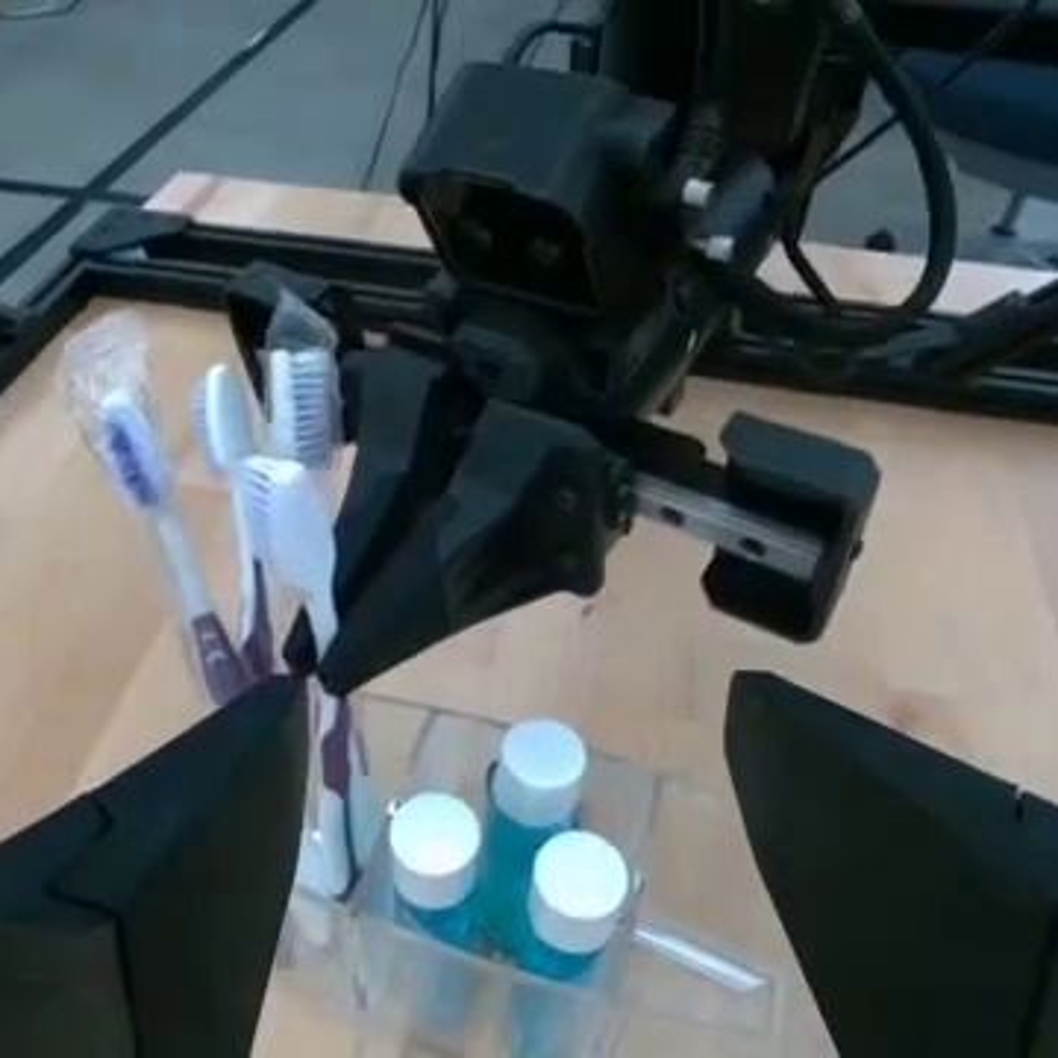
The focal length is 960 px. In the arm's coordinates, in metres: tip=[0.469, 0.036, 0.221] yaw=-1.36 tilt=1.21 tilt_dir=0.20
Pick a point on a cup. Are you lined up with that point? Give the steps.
Cup: at (489, 880)
Going straight down, the gripper lands: below the picture
Gap right in the picture ≈ 0.008 m
Gap up in the picture ≈ 0.063 m
Picture right, in the arm's axes = (cos(yaw), sin(yaw)) = (cos(-1.36), sin(-1.36)) = (0.209, -0.978)
Picture up, in the arm's axes = (-sin(yaw), cos(yaw)) = (0.978, 0.209)
Move = gap right * picture right + gap up * picture up = 0.008 * (0.209, -0.978) + 0.063 * (0.978, 0.209) = (0.063, 0.005) m
Goal = tip + move = (0.469, 0.036) + (0.063, 0.005) = (0.532, 0.041) m
Distance to move = sqrt(0.063^2 + 0.005^2) = 0.063 m
Lined up (within 0.02 m)? 0.063 >= 0.02, so no
